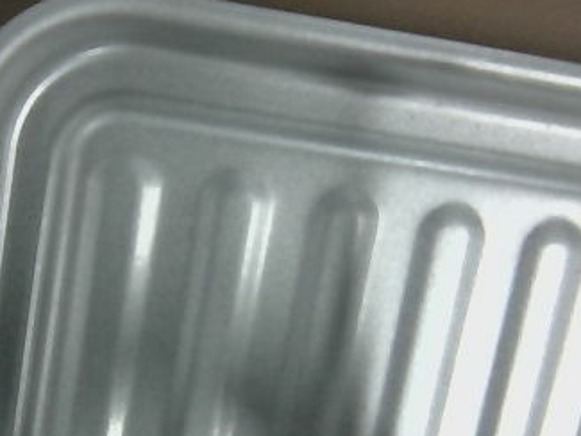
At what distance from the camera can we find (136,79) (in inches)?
5.71

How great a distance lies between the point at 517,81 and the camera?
0.16 m

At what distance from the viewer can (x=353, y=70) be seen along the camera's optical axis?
5.94 inches

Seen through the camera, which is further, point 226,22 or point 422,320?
point 422,320

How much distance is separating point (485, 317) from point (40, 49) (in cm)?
9.6

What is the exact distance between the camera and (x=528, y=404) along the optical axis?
0.17 m

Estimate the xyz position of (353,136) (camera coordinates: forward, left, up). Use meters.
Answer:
(0.155, -0.011, 0.015)

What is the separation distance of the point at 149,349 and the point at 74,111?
1.79 inches

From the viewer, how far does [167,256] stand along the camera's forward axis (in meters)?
0.15

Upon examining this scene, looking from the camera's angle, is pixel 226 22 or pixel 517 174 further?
pixel 517 174

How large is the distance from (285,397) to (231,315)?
0.064 feet

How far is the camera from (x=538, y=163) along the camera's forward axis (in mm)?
163

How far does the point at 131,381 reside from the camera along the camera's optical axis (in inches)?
6.00

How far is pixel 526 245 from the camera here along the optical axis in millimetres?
165

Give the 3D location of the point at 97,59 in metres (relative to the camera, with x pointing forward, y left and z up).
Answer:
(0.142, 0.033, 0.027)

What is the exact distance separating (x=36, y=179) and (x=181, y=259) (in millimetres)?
30

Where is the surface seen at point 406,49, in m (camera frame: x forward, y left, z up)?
(0.150, -0.020, 0.029)

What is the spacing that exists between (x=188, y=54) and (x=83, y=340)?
0.181ft

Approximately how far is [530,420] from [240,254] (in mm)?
68

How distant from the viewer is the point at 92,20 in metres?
0.14
